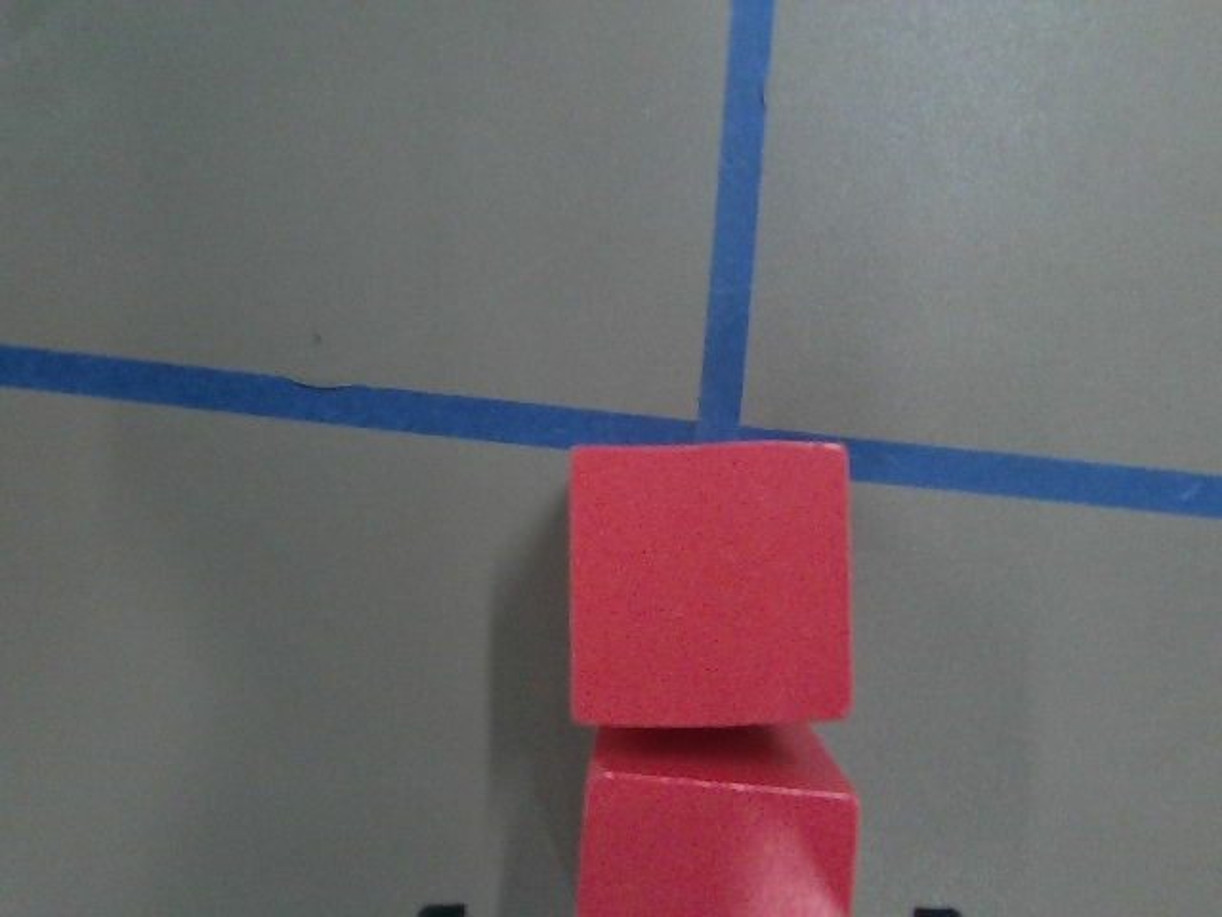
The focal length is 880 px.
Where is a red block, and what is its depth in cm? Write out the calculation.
Pixel: (711, 549)
Edges: (707, 445), (713, 724)
Span in the image = sqrt((713 - 707)^2 + (724 - 445)^2) = 279 px
Actual span ≈ 5.3 cm
Depth = focal length * actual span / span in the image = 880 * 5.3 / 279 = 16.7 cm
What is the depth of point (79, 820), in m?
0.225
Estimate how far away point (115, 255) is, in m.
0.230
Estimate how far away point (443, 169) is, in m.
0.226
